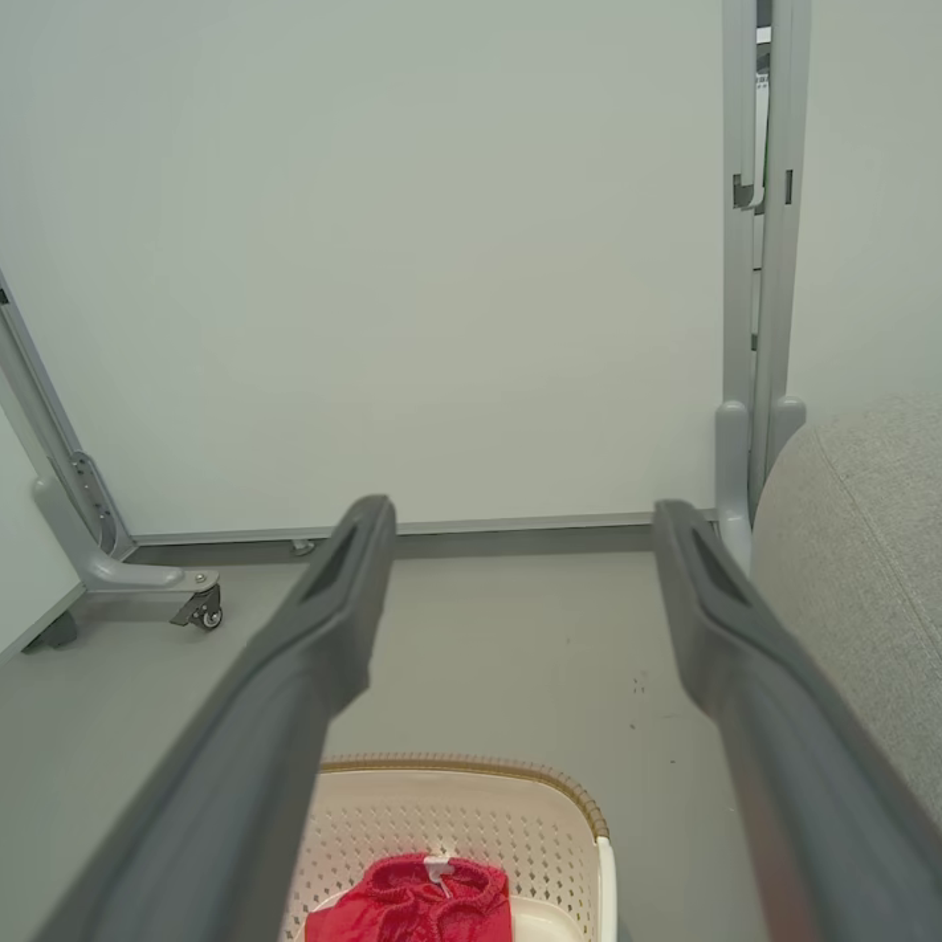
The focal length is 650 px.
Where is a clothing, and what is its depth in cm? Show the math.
Pixel: (427, 897)
Edges: (341, 898), (508, 898)
Span in pixels = 508 - 341 = 167 px
Real span ≈ 13.7 cm
Distance = focal length · real span / span in pixels = 650 · 13.7 / 167 = 53.3 cm
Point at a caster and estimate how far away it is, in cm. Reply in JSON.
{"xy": [203, 612], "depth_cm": 92.4}
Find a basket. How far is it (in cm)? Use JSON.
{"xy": [504, 814], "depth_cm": 50.4}
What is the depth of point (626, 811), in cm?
60.1
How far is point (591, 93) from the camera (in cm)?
68.2
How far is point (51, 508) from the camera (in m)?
0.892
